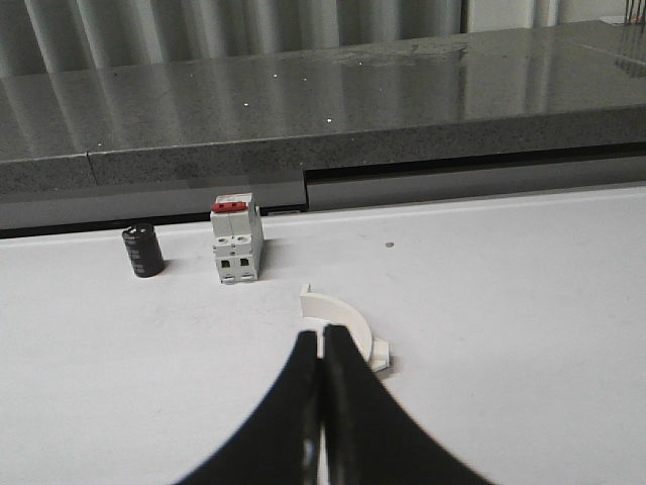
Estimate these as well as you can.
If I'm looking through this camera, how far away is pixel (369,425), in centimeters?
It's 7.4 cm away.
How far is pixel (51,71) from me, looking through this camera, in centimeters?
Around 109.0 cm.
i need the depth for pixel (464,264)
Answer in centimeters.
Roughly 45.9 cm.
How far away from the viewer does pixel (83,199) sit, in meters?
The depth is 0.580 m.
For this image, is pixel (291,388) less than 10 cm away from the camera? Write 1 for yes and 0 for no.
1
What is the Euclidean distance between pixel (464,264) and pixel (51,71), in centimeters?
Roughly 102.5 cm.
